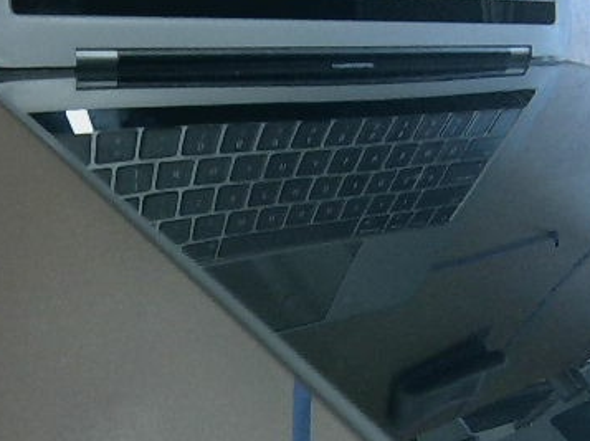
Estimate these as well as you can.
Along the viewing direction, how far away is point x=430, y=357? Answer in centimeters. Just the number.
13.0

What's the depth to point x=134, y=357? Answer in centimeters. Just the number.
28.4

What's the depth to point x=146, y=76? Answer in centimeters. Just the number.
26.9

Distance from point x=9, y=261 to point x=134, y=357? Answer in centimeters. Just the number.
6.0

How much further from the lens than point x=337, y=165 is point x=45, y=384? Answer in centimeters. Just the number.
5.0

